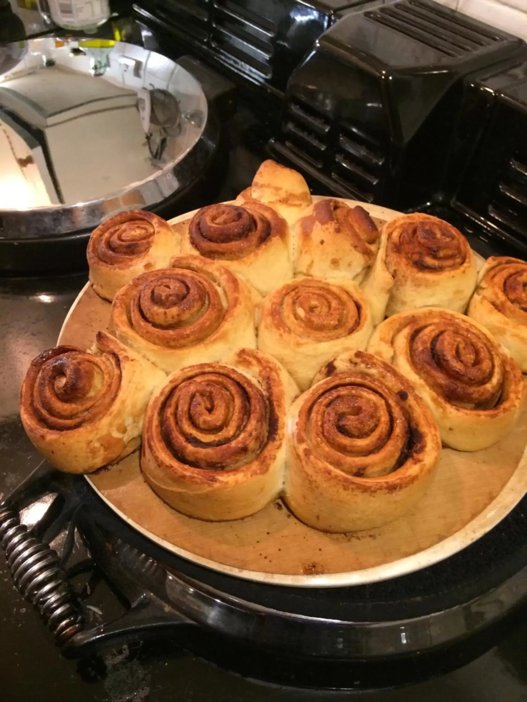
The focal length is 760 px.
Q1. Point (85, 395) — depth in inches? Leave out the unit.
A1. 19.3

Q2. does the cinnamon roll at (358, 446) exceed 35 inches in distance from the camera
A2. no

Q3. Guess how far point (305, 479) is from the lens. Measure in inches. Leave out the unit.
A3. 18.1

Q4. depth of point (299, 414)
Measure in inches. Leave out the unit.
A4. 18.9

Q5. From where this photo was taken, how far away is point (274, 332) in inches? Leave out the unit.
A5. 20.5

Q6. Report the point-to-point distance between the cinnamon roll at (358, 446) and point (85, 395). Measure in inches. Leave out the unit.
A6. 6.9

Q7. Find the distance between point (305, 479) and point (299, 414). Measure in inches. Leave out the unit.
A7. 1.7

